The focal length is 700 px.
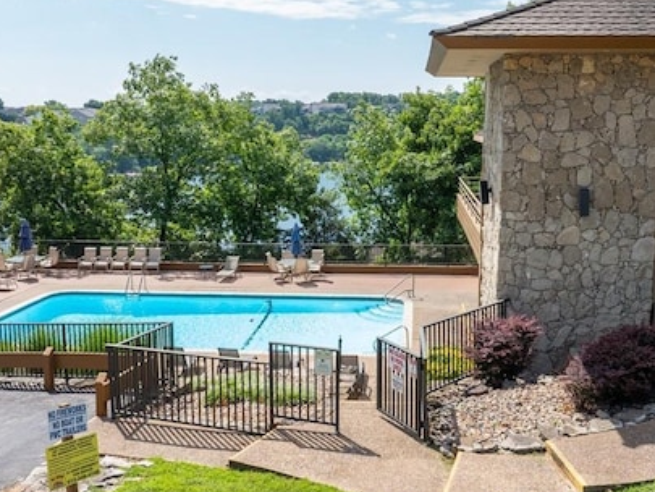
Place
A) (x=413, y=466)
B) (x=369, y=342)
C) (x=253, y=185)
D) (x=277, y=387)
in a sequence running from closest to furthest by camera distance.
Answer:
1. (x=413, y=466)
2. (x=277, y=387)
3. (x=369, y=342)
4. (x=253, y=185)

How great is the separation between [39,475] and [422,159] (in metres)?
18.8

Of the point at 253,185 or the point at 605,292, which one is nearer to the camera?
the point at 605,292

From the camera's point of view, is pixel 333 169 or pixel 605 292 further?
pixel 333 169

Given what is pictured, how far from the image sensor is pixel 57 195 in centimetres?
2622

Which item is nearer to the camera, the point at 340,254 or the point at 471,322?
the point at 471,322

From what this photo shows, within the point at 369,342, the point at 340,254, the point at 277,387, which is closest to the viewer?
the point at 277,387

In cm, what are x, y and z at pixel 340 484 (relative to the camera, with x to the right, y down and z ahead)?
(13, 242, 714)

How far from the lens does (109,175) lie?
92.3 ft

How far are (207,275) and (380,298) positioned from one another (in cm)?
600

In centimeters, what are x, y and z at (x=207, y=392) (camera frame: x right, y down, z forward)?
(-170, 208, 1005)

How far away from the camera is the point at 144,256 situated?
2215cm

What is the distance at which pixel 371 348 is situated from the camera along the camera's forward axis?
15.6 metres

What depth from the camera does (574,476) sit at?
6639 millimetres

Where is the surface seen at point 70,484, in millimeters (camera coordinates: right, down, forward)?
(-2154, 2000, 5972)

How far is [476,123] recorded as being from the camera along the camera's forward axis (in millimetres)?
23956

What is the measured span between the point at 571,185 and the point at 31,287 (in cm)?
1584

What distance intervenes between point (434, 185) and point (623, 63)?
14.3 meters

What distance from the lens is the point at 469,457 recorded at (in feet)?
24.7

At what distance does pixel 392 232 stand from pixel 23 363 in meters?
17.3

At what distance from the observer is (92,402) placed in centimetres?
1088

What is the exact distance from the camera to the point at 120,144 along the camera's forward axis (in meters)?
26.9

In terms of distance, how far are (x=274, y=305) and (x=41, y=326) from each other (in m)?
6.60
